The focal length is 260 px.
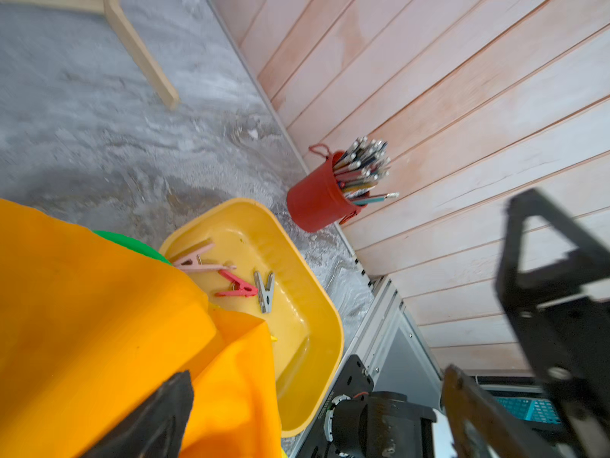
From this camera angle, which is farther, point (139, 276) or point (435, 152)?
point (435, 152)

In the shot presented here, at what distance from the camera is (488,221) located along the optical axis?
44.8cm

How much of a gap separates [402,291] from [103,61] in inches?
25.31

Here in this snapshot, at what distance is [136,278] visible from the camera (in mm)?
168

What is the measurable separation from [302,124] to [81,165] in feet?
1.29

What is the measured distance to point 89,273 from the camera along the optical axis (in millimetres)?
148

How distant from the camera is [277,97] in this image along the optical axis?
560 millimetres

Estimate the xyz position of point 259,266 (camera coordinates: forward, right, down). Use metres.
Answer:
(0.367, -0.065, 0.051)

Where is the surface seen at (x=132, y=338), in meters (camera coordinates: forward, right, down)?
(0.153, -0.100, 0.060)

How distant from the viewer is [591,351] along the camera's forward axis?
0.433 feet

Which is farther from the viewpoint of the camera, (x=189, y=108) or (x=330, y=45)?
(x=330, y=45)

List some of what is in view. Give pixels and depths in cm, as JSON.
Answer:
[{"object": "grey clothespin", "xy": [264, 292], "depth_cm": 35.0}, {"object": "pink clothespin", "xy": [195, 259], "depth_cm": 30.6}, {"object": "yellow tray", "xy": [326, 317], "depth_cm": 36.4}, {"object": "red clothespin", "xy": [235, 288], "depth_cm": 33.5}]

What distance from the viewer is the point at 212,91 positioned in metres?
0.41

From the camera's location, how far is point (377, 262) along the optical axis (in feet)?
2.00

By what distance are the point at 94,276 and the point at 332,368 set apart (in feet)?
0.89

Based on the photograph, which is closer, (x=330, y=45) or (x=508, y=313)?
(x=508, y=313)

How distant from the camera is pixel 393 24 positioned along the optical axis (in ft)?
1.33

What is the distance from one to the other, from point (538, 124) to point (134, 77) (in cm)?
56.0
